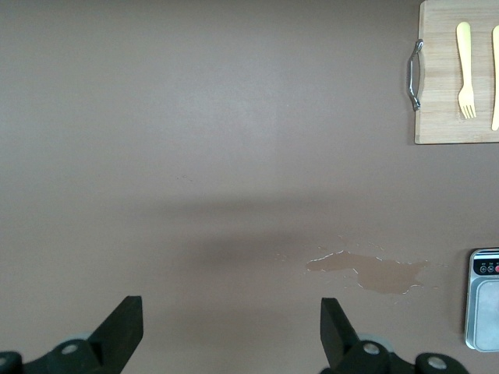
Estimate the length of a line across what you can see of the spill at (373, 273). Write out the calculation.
True size ≈ 21.5 cm
Edge pixels: (306, 265), (415, 278)
Size in pixels = sqrt((415 - 306)^2 + (278 - 265)^2) = 110 px
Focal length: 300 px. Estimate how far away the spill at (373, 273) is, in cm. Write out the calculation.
Depth = focal length * true size / size in pixels = 300 * 21.5 / 110 = 58.6 cm
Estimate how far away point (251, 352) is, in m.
0.59
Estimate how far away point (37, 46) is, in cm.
49.9
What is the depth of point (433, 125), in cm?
53.5
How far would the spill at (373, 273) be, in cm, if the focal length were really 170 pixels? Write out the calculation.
Depth = focal length * true size / size in pixels = 170 * 21.5 / 110 = 33.2 cm
